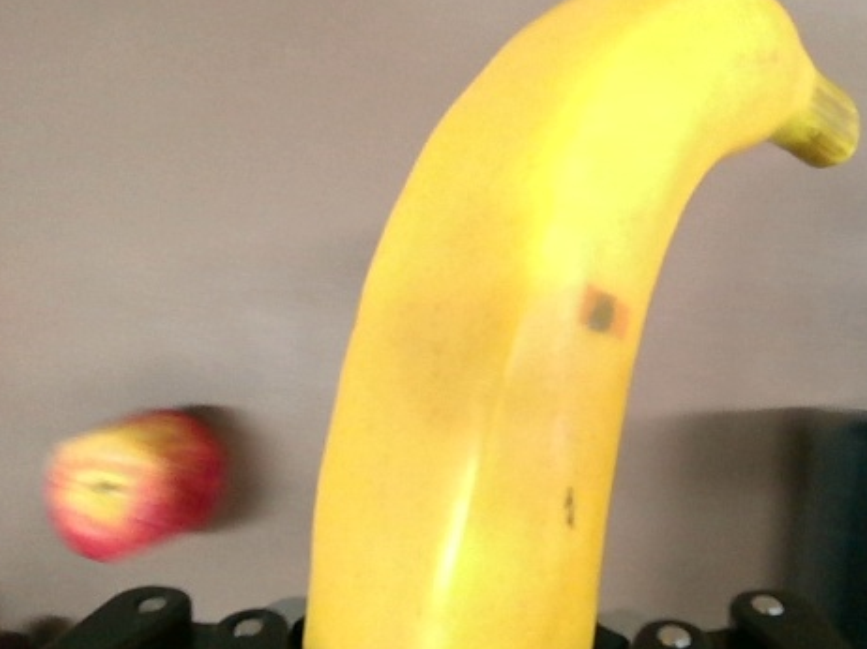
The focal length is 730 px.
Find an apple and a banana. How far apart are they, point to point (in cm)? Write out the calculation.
Apple: at (132, 481), depth ≈ 33.6 cm
Banana: at (535, 364), depth ≈ 9.6 cm
Difference across the image ≈ 19.0 cm
Depth difference = 33.6 - 9.6 = 24.0 cm
Distance = √(difference across the image² + depth difference²) = √(19.0² + 24.0²) = 30.6 cm
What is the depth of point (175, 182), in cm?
40.1
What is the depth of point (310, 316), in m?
0.387
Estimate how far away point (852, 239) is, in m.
0.341
